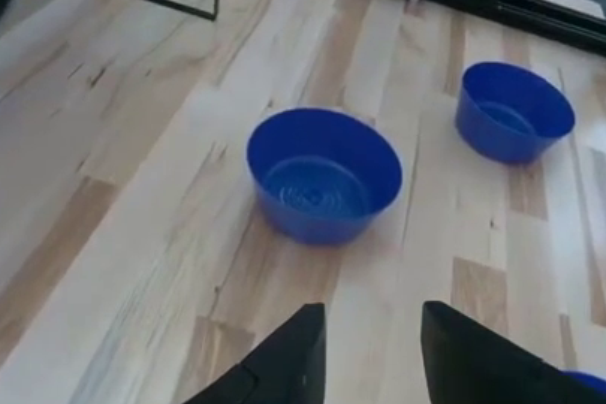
### Current distance from fingertips to the blue bowl seen at 322,162? (in millimeters) Answer in a sentence.
The blue bowl seen at 322,162 is 337 mm away.

